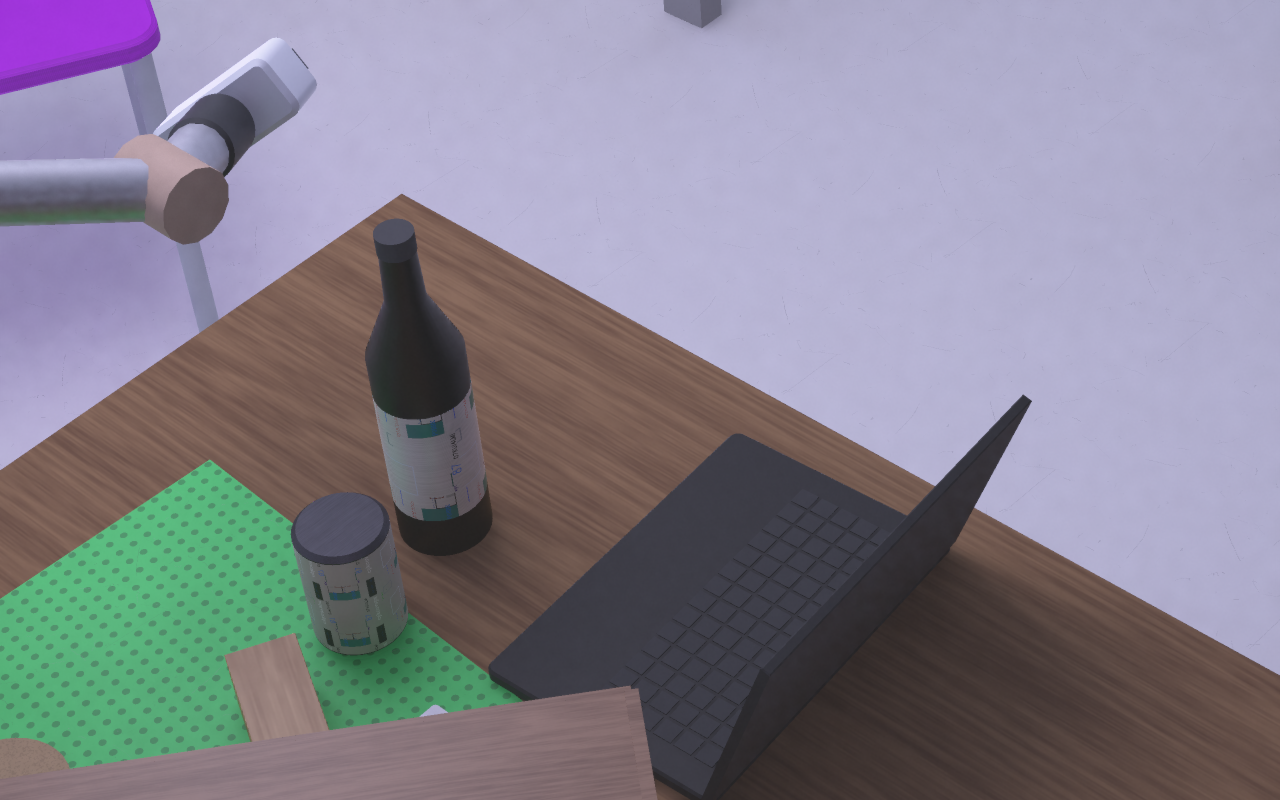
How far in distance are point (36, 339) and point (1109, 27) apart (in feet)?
5.08

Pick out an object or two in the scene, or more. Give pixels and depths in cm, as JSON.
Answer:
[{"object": "can", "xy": [350, 573], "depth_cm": 176.2}]

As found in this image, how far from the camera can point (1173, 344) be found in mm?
2913

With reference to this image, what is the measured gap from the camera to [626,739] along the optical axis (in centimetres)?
147.0

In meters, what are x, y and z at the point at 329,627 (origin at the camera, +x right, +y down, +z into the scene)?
(-0.234, 0.172, 1.807)

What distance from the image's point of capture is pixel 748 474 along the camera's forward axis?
1924 millimetres

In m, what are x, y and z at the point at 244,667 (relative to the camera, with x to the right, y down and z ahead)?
(-0.290, 0.196, 1.754)

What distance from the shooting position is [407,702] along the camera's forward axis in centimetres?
179.1

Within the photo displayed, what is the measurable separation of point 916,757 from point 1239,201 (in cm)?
158.3

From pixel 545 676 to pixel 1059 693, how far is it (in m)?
0.38

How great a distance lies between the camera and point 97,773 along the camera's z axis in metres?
1.48

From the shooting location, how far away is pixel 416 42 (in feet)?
11.48

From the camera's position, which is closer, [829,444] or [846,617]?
[846,617]

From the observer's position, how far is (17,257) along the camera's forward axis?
319.6 cm

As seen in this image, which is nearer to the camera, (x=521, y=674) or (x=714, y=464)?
(x=521, y=674)

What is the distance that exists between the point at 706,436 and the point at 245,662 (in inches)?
17.35

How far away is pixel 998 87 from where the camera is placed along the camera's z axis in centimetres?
331.9

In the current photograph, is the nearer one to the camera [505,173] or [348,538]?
[348,538]
